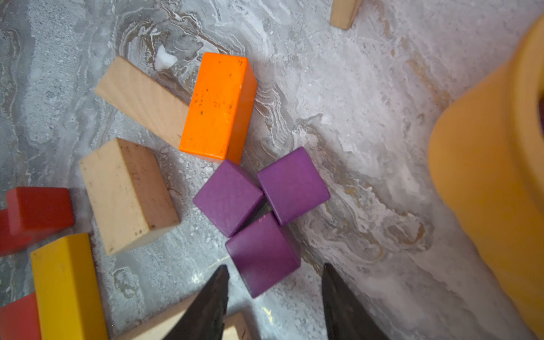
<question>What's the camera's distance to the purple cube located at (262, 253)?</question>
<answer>approximately 9.7 centimeters</answer>
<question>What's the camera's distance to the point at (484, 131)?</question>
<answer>approximately 7.0 centimeters</answer>
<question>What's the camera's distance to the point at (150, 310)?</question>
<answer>approximately 12.9 centimeters</answer>
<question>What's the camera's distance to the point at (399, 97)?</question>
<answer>approximately 12.7 centimeters</answer>
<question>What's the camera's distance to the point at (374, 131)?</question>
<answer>approximately 12.6 centimeters</answer>
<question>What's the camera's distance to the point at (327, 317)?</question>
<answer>approximately 9.1 centimeters</answer>
